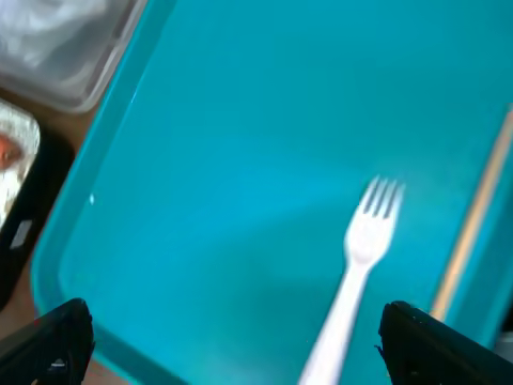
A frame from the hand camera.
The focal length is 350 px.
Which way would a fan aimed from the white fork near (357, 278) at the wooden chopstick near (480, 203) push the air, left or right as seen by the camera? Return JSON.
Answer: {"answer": "right"}
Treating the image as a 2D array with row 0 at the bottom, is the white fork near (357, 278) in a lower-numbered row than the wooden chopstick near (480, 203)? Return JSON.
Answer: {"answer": "yes"}
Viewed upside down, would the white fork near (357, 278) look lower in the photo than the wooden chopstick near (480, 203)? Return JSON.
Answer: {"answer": "no"}
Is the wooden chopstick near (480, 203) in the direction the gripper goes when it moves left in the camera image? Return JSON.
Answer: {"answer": "no"}
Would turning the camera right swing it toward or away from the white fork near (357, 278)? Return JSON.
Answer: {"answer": "toward"}
